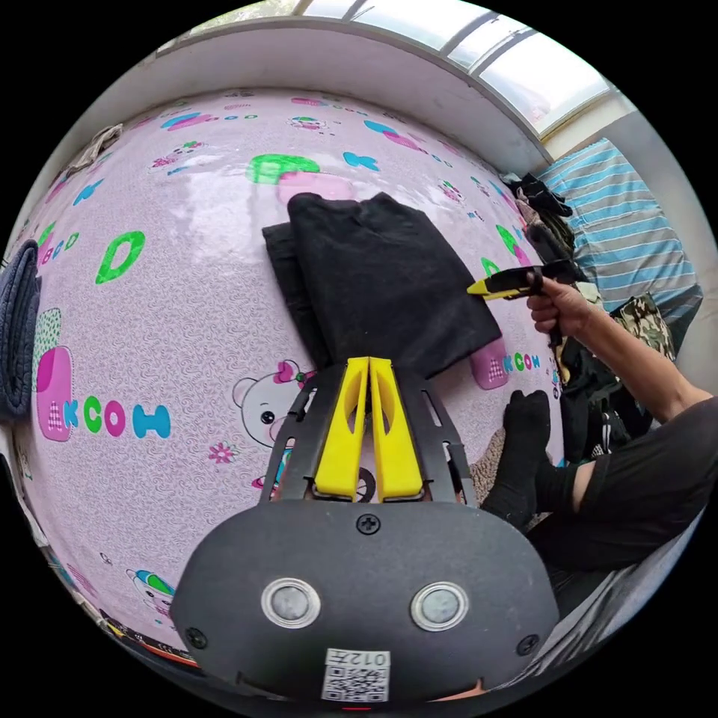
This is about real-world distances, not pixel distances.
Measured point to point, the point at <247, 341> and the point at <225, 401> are 63 mm apart.
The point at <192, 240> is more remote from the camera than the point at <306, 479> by 122 mm.
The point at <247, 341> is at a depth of 195 mm.
